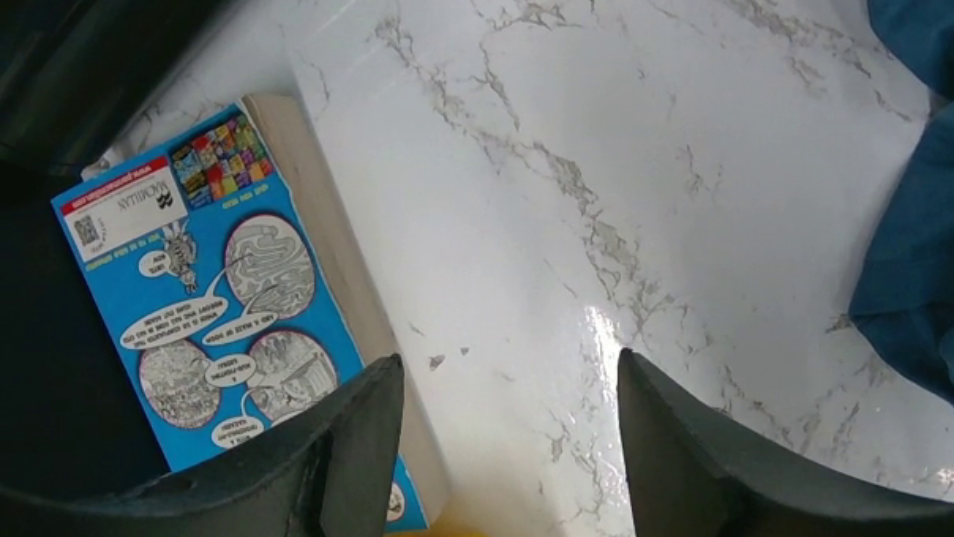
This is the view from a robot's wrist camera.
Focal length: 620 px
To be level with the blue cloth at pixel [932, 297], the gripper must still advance 6.1 centimeters.
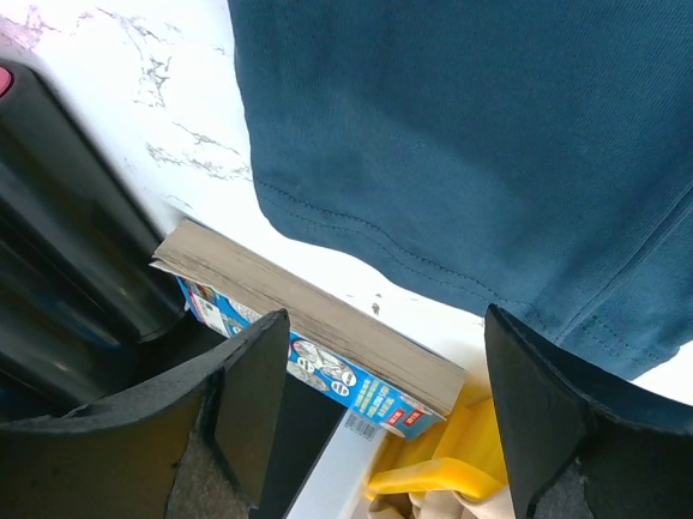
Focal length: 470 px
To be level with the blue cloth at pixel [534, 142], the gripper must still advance 2.5 centimeters.
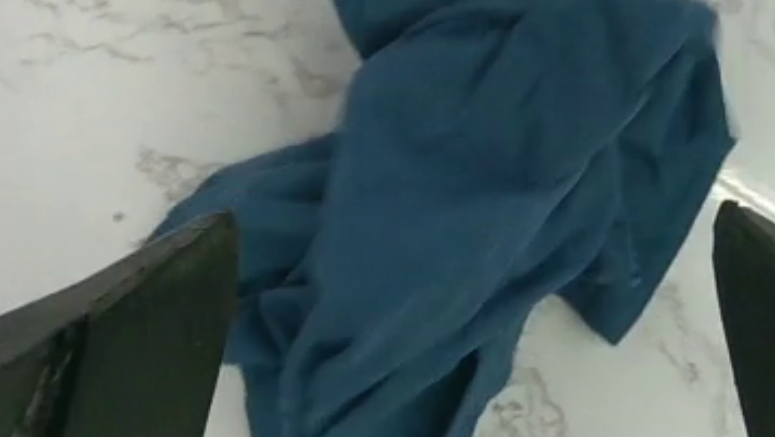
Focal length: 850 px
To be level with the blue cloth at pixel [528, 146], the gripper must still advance 12.3 centimeters.
